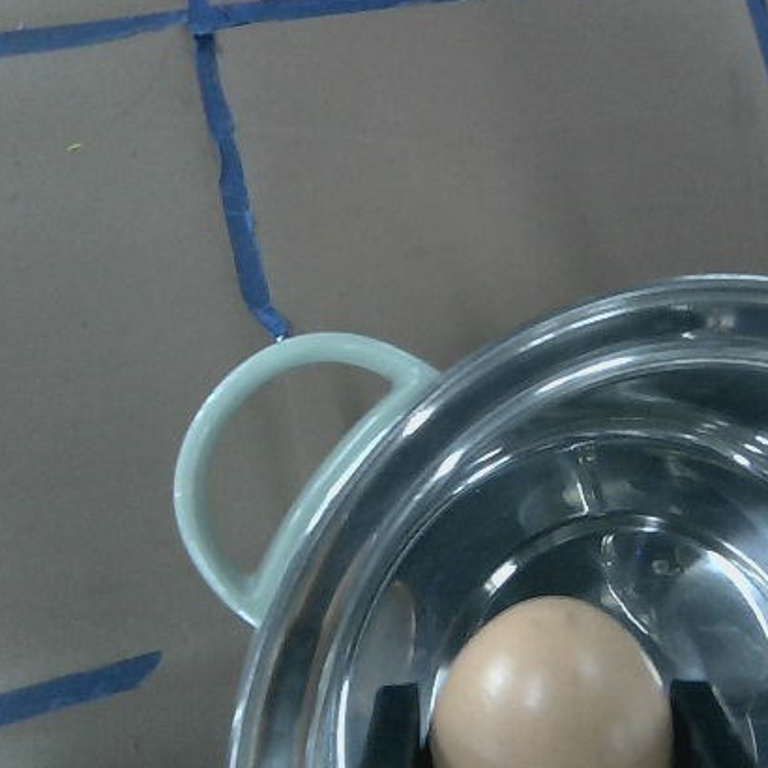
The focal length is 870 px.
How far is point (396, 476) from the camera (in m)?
0.20
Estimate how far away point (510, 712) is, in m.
0.14
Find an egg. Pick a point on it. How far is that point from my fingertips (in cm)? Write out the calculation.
Where the fingertips would meet: pixel (542, 737), depth ≈ 16.0 cm
Egg: pixel (551, 737), depth ≈ 13.3 cm
Forward = object depth - fingertip depth = 13.3 - 16.0 = -2.7 cm
Right of the fingertips ≈ -0.1 cm
Down from the fingertips ≈ -1.0 cm
Total distance = sqrt(forward^2 + right^2 + down^2) = sqrt((-2.7)^2 + (-0.1)^2 + (-1.0)^2) = 2.9 cm
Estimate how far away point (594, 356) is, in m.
0.21
